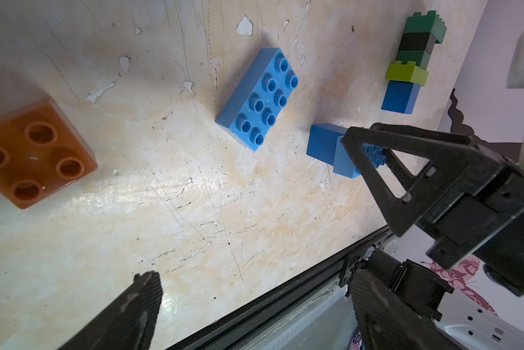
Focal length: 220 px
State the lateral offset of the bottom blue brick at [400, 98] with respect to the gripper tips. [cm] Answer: 20.6 cm right.
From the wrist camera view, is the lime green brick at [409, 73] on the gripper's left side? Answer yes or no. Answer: No.
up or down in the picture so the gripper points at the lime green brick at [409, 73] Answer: Up.
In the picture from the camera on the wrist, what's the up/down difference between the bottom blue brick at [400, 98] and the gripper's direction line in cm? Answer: 2.3 cm up.
